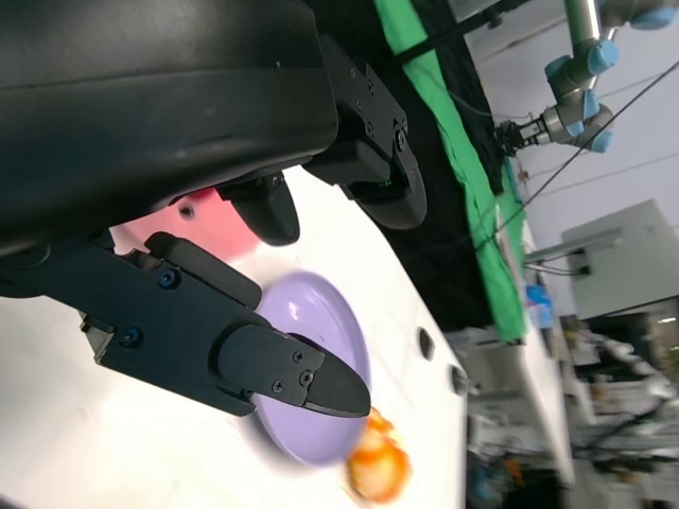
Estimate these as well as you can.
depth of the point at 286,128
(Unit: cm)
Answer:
approximately 7.8 cm
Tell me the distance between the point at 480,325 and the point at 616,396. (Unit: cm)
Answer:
approximately 399.4 cm
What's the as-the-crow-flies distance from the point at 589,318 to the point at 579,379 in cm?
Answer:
approximately 173.1 cm
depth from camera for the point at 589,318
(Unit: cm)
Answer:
approximately 136.8 cm
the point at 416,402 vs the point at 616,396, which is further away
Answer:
the point at 616,396
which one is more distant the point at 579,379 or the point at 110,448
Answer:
the point at 579,379
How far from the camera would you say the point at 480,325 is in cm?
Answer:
approximately 108.8 cm
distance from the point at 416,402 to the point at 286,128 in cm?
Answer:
approximately 64.3 cm
